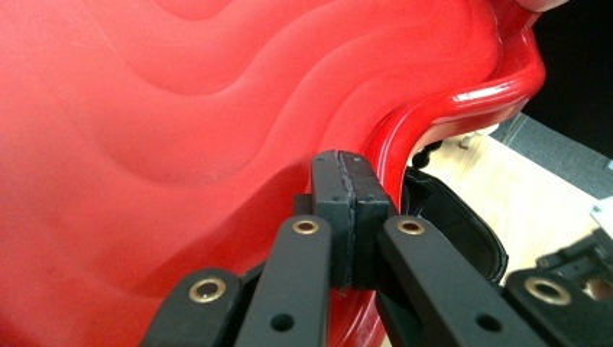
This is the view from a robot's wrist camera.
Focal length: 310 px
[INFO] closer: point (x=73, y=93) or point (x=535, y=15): Point (x=73, y=93)
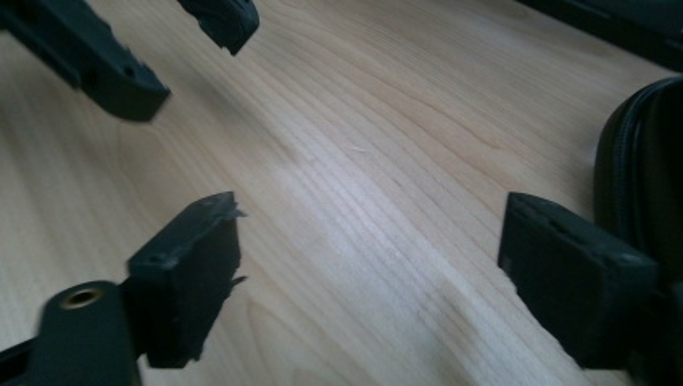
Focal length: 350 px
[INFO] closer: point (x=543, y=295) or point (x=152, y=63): Point (x=543, y=295)
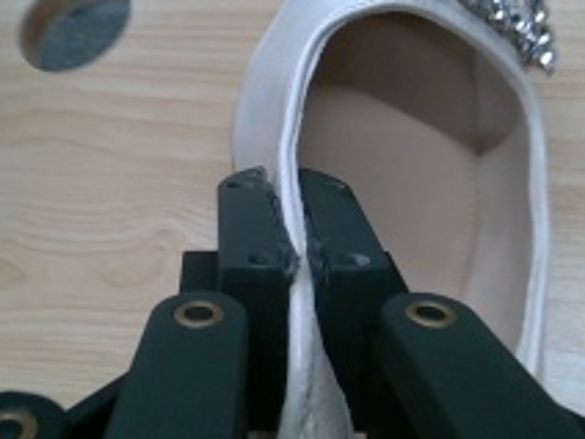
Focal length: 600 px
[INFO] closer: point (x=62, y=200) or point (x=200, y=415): Point (x=200, y=415)
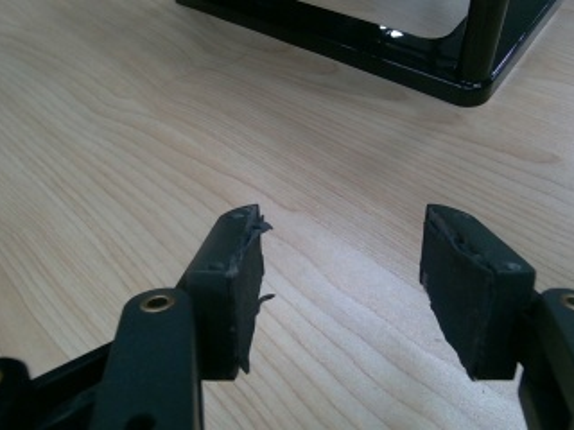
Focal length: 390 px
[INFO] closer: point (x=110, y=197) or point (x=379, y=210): Point (x=379, y=210)
